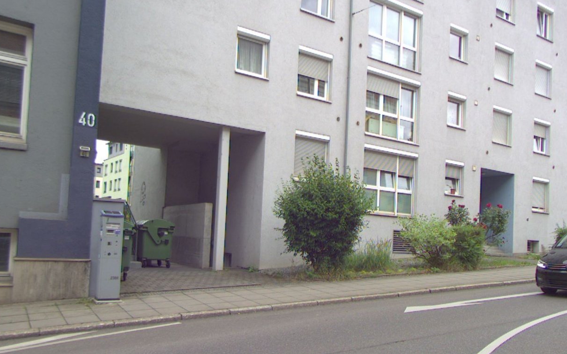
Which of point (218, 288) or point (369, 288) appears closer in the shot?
point (218, 288)

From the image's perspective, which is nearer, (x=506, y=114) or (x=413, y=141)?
(x=413, y=141)

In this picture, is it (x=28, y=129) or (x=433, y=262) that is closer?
(x=28, y=129)

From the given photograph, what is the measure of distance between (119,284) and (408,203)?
11.9 meters

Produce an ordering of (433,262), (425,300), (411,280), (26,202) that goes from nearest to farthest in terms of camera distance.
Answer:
1. (26,202)
2. (425,300)
3. (411,280)
4. (433,262)

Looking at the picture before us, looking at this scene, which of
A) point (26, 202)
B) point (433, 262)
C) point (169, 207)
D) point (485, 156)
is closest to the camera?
point (26, 202)

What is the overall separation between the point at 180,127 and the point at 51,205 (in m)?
7.15

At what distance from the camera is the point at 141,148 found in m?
21.3

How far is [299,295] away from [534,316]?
435cm

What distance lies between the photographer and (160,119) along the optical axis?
47.8 ft

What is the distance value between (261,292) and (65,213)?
14.0 ft

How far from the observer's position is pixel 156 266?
13.0 metres

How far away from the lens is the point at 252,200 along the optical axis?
48.4 ft

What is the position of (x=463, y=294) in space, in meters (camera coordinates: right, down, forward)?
(4.02, 2.53, 10.24)

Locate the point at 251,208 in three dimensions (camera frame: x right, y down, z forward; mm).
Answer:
(-1045, 991, 14703)

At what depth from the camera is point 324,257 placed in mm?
12765

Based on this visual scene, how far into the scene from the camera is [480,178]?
23.0m

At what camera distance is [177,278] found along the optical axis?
35.5 feet

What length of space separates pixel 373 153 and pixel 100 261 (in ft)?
37.4

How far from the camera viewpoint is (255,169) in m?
14.7

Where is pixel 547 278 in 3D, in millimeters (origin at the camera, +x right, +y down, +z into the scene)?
(6149, 2292, 10831)

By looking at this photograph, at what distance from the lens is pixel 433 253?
1525 cm

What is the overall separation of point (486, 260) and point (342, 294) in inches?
365
